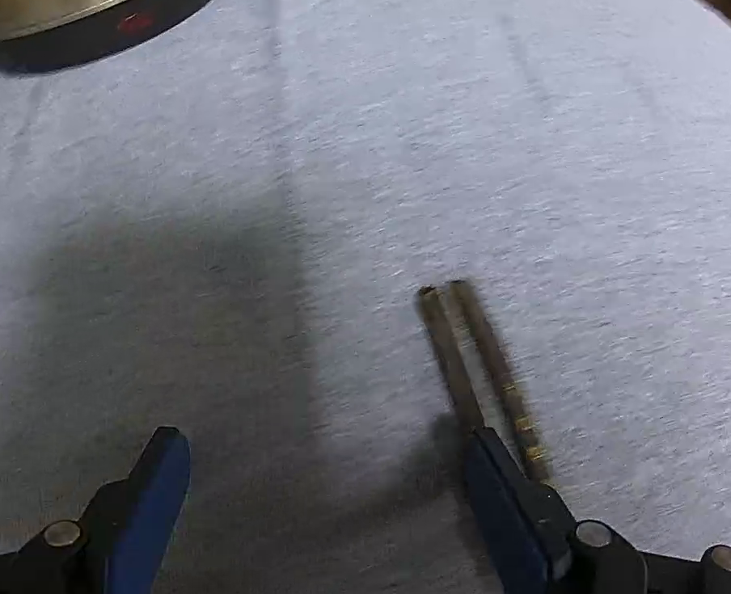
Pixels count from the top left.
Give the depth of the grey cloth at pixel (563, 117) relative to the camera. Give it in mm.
209 mm.
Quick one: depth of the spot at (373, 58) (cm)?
21.0 cm.
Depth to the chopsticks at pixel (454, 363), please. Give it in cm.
15.1 cm.
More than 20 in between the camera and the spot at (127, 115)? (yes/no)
No.
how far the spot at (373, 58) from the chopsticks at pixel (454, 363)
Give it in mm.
144 mm.
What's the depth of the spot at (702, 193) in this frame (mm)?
203 mm.
